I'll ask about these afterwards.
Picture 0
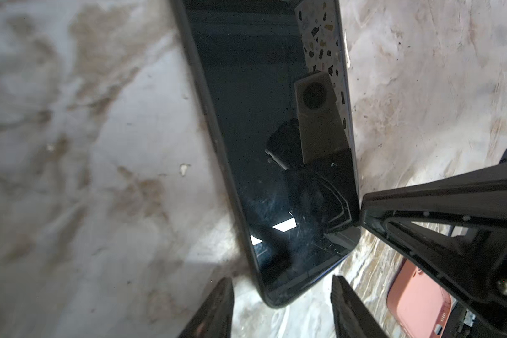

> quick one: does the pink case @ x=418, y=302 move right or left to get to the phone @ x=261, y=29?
left
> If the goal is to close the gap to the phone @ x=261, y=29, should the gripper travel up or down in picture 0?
up
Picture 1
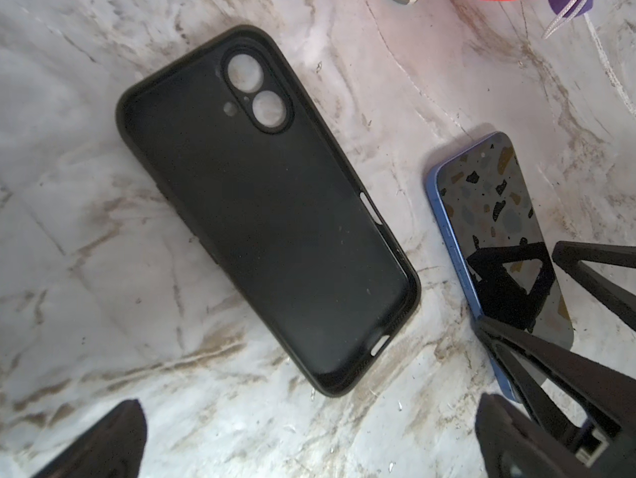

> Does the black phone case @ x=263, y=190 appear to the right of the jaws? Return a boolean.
false
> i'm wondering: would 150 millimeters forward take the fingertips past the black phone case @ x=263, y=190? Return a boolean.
true
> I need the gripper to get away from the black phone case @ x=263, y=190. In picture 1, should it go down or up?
down
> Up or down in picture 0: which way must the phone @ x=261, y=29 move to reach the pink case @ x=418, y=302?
down
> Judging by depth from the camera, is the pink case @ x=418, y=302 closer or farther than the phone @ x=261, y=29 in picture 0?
farther
